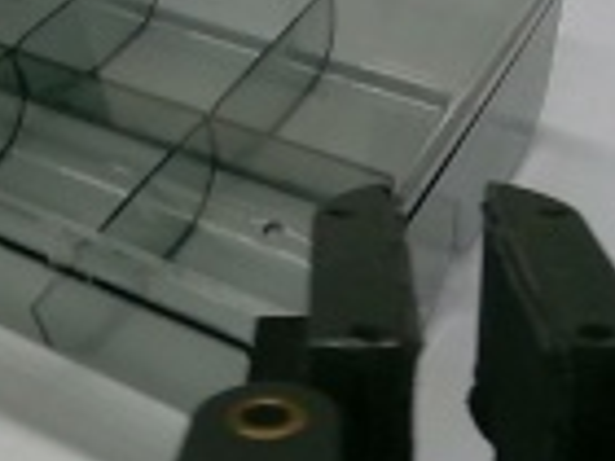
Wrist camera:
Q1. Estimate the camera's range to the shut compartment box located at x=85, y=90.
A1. 25.3 centimeters, roughly.

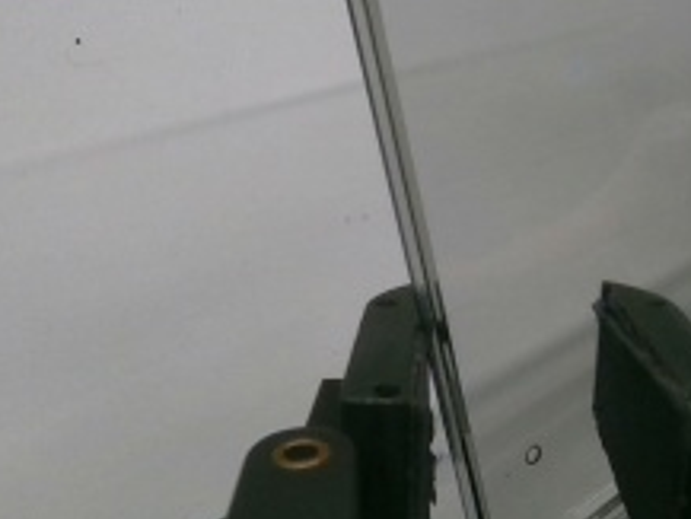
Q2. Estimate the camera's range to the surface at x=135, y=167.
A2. 22.5 centimeters, roughly.

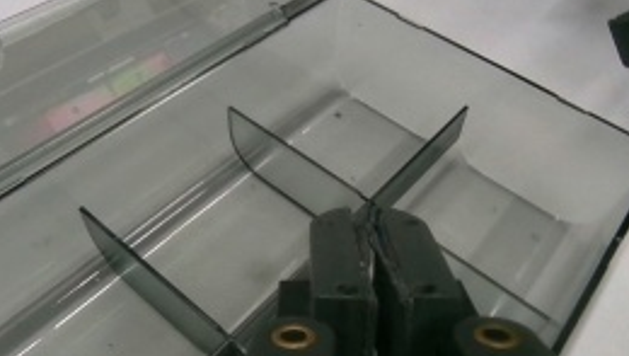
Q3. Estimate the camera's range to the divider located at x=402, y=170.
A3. 16.8 centimeters, roughly.

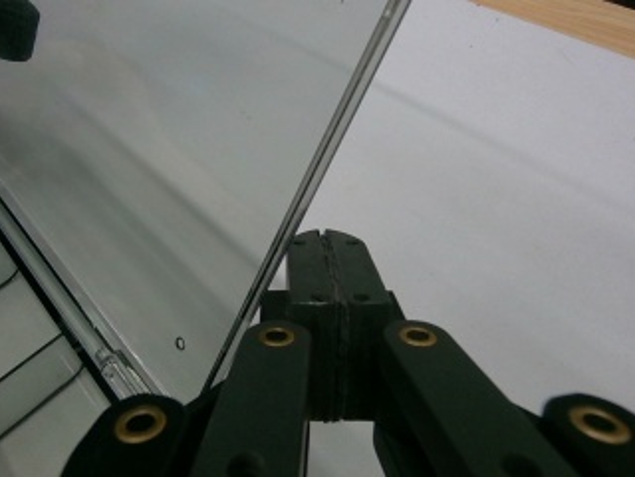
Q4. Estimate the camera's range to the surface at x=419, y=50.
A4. 26.0 centimeters, roughly.

